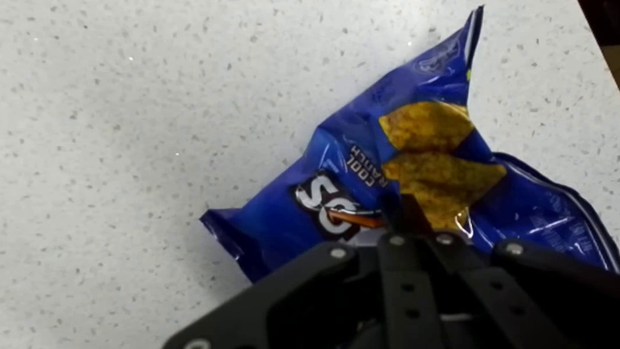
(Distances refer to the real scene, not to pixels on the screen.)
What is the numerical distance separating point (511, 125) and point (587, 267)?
0.109 meters

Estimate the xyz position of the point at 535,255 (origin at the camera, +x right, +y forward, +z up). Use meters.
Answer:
(0.061, 0.112, -0.022)

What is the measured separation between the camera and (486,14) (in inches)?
7.45

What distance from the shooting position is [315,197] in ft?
0.551

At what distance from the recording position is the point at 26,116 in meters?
0.202

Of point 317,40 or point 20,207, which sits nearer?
point 317,40

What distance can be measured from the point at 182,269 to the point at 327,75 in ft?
0.405

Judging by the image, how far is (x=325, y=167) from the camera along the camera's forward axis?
6.67 inches

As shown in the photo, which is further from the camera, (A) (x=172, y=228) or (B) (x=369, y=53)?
(A) (x=172, y=228)

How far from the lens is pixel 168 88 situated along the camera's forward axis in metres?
0.198

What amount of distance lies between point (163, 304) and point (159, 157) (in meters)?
0.080

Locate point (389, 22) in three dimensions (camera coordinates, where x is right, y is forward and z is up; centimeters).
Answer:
(3.6, 19.0, 6.9)

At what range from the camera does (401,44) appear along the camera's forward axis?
193 mm

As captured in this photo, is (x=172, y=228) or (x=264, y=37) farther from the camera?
(x=172, y=228)

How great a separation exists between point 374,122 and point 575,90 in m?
0.108

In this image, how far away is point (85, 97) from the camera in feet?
0.655

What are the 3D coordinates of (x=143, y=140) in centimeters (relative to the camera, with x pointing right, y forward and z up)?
(-8.0, 20.4, 1.6)

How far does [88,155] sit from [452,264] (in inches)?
6.94

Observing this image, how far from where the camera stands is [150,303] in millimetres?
226

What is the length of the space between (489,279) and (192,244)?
158 millimetres

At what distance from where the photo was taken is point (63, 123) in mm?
203
